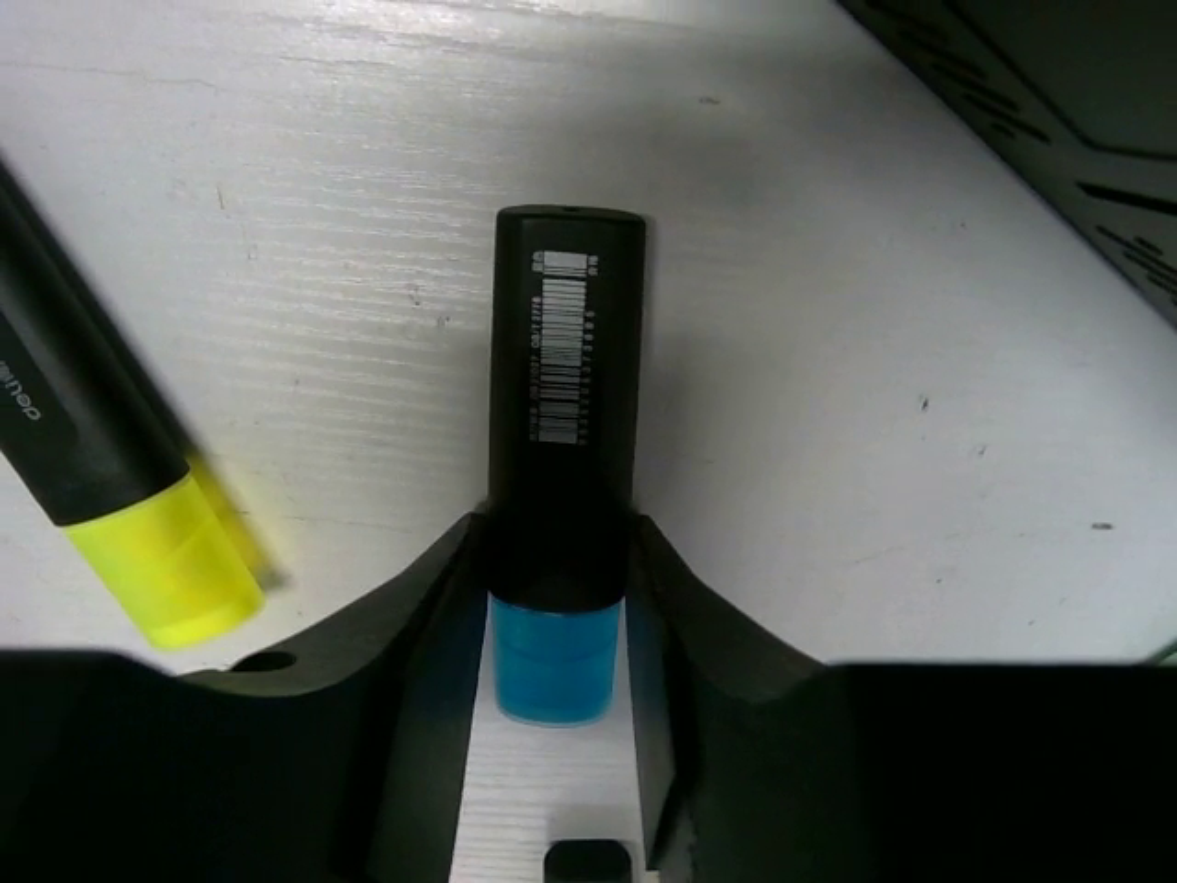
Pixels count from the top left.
Operator: How wide does the hand have to open to take the blue marker? (Unit: mm) No need to be exact.
Robot: 25
Operator: Estimate how far from the lens the blue marker is. (Unit: mm) No need to be exact.
Robot: 113
